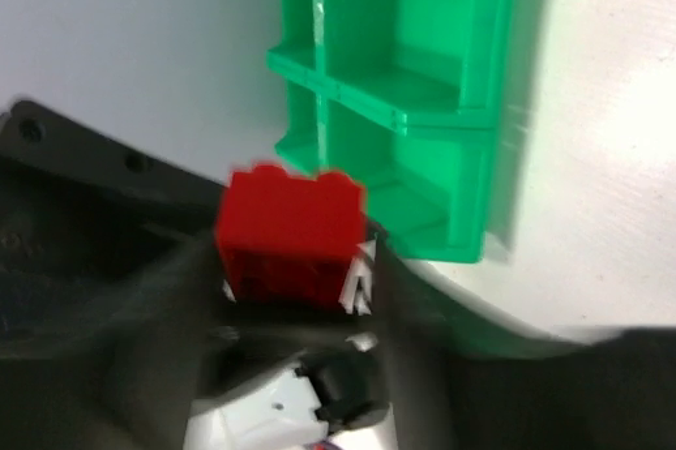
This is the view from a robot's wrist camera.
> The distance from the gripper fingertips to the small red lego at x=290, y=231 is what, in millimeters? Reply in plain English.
Distance from the claw tips to the small red lego at x=290, y=231 is estimated at 35 millimeters.
